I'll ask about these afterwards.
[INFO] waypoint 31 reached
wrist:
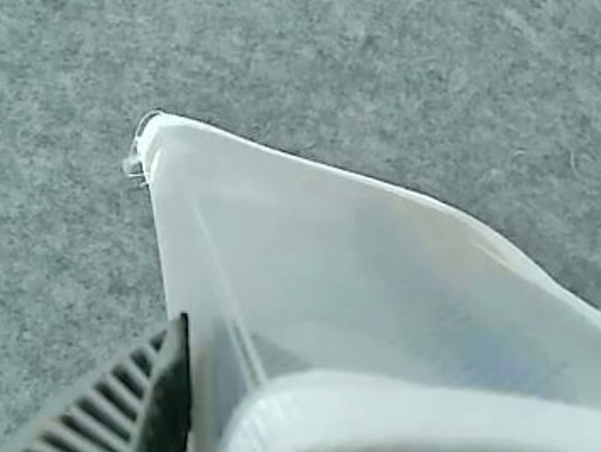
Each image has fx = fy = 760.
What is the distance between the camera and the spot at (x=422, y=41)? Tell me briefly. About 0.343 m.
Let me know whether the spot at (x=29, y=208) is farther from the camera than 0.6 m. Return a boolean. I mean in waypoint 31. False
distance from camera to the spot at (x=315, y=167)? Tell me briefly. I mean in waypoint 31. Estimated at 0.307 m.
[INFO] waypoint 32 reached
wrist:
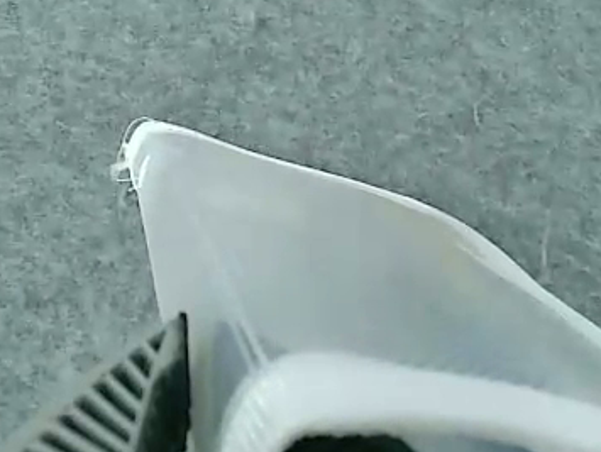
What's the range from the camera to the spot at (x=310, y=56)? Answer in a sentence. That's 0.316 m.
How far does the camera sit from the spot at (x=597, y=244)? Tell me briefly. About 0.300 m.
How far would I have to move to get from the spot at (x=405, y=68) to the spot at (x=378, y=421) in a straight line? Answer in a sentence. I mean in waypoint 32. The distance is about 0.236 m.
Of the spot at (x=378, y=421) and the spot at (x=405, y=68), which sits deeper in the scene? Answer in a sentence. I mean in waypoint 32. I think the spot at (x=405, y=68).
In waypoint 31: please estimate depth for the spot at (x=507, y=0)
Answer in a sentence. I'd say 0.362 m.
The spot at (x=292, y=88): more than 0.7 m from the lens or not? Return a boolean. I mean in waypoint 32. False
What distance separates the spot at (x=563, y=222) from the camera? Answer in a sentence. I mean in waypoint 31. The camera is 0.322 m from the spot at (x=563, y=222).
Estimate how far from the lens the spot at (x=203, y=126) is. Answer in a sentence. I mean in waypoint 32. It's roughly 0.298 m from the lens.
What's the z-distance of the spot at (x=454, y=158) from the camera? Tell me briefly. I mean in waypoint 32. Estimated at 0.307 m.
